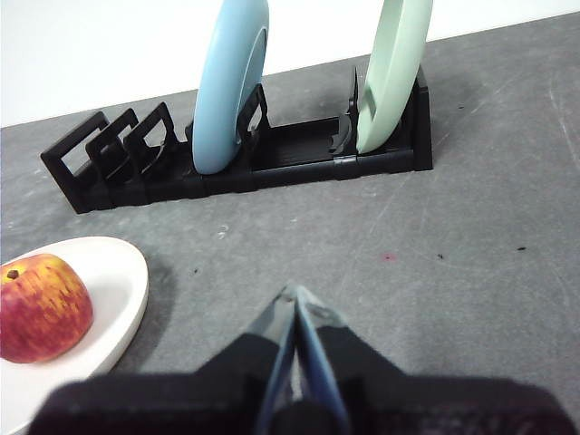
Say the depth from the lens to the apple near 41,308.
About 26.6 cm.
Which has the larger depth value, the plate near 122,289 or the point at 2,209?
The point at 2,209.
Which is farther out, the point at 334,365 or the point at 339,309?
The point at 339,309.
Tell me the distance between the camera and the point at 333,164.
About 39.9 cm.
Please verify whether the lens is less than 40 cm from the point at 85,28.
No.
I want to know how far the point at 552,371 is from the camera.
About 20.9 cm.
